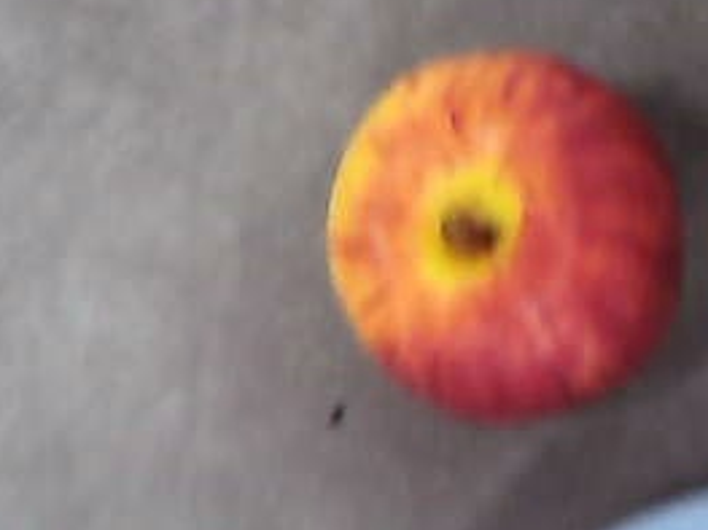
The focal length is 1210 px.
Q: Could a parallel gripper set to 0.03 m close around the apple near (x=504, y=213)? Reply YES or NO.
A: NO.
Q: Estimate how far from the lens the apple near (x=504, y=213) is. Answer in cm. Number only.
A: 21.7
